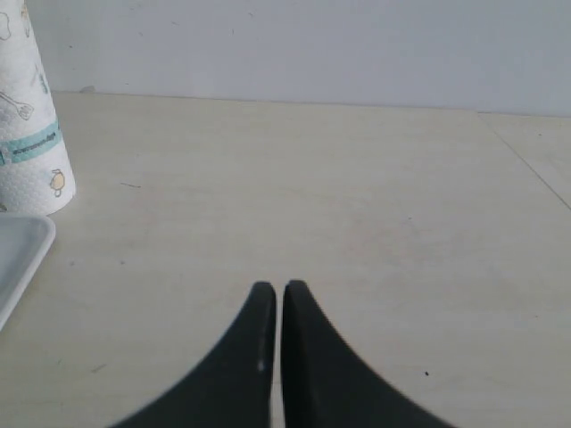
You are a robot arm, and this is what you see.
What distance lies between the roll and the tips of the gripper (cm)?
Approximately 35.2 centimetres
